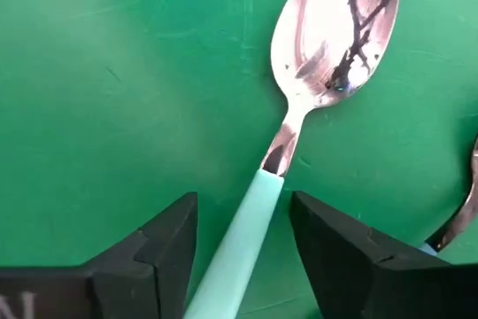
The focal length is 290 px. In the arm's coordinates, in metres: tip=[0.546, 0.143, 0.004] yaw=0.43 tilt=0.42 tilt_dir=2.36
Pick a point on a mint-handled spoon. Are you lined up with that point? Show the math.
Mint-handled spoon: at (254, 213)
Spot straight below the gripper: (252, 207)
Offset right in the image ~ 0.001 m
Offset up in the image ~ 0.000 m
Image right, in the arm's axes = (cos(yaw), sin(yaw)) = (cos(0.43), sin(0.43)) = (0.909, 0.417)
Image up, in the arm's axes = (-sin(yaw), cos(yaw)) = (-0.417, 0.909)
Move = offset right * image right + offset up * image up = 0.001 * (0.909, 0.417) + 0.000 * (-0.417, 0.909) = (0.001, 0.000) m
Target = tip + move = (0.546, 0.143) + (0.001, 0.000) = (0.547, 0.143) m
Distance to move = sqrt(0.001**2 + 0.000**2) = 0.001 m
Lined up (within 0.02 m)? 0.001 < 0.02, so yes
